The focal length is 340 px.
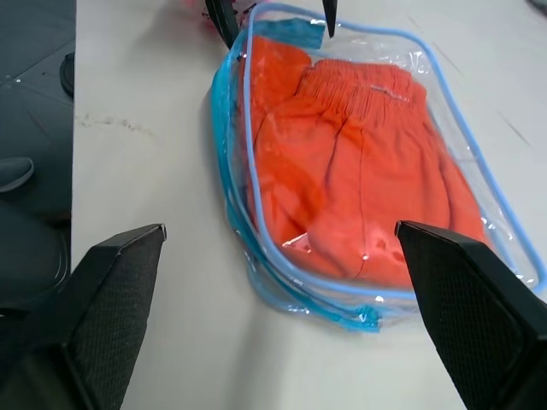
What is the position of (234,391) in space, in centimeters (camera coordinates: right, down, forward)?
(-1.5, 8.5, 15.3)

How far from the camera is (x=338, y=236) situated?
186mm

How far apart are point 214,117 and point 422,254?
167mm

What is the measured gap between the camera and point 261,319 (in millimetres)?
173

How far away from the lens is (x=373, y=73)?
275 millimetres

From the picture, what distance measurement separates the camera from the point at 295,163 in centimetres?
20.8

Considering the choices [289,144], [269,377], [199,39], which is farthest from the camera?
[199,39]

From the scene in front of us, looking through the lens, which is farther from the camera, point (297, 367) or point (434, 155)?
point (434, 155)

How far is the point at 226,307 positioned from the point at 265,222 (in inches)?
1.91

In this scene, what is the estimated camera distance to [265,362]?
0.16 meters

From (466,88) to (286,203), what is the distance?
26.7 cm

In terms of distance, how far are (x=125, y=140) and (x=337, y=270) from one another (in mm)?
162

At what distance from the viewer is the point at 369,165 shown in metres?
0.22

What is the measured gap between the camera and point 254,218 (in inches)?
7.26

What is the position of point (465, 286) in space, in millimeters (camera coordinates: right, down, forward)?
(41, 17, 69)

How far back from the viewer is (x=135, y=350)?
0.256ft

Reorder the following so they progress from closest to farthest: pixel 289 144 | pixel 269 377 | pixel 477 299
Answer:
pixel 477 299 < pixel 269 377 < pixel 289 144

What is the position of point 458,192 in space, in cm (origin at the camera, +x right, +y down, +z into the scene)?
(13.0, -0.9, 22.7)

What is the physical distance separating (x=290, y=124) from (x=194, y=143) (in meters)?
0.07

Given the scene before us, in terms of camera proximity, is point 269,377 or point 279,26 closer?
point 269,377

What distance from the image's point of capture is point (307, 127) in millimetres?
229

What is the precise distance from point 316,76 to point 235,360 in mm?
206

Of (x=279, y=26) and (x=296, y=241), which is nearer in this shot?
(x=296, y=241)
